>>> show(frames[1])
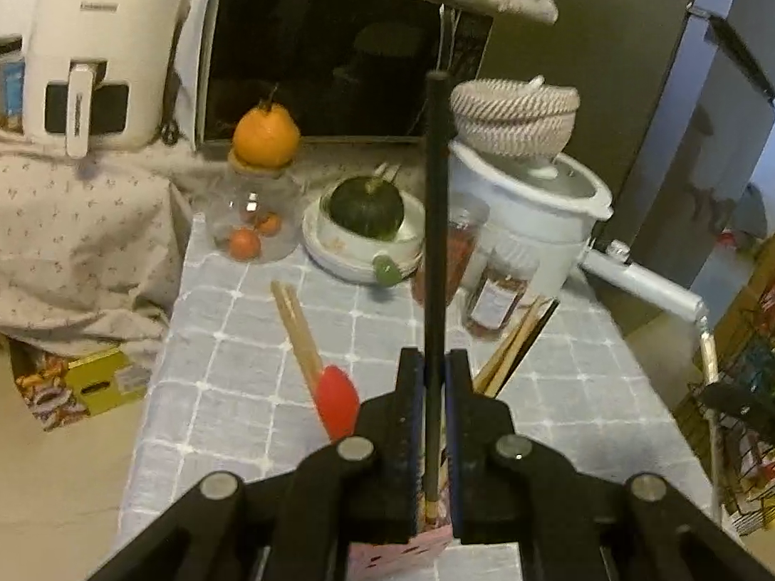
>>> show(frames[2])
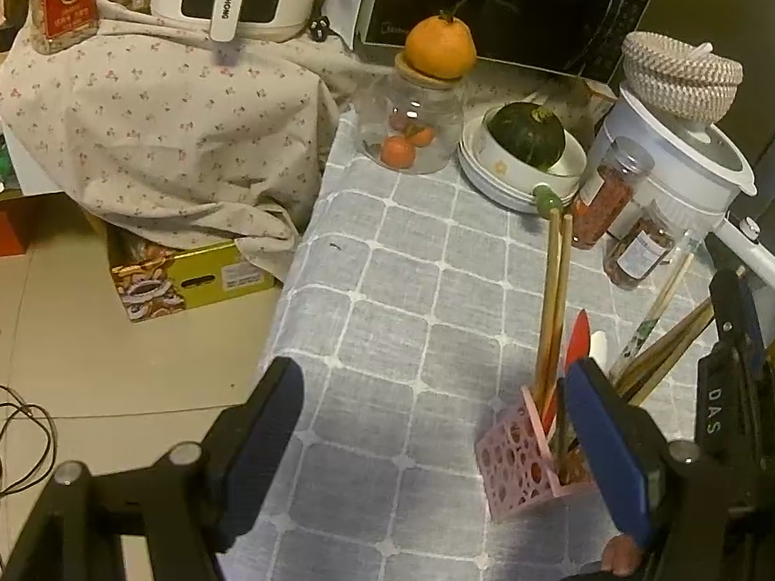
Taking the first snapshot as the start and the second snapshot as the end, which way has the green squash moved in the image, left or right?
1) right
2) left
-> 1
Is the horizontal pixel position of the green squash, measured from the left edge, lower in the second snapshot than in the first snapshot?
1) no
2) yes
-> 1
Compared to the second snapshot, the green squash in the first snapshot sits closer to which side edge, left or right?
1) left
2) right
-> 1
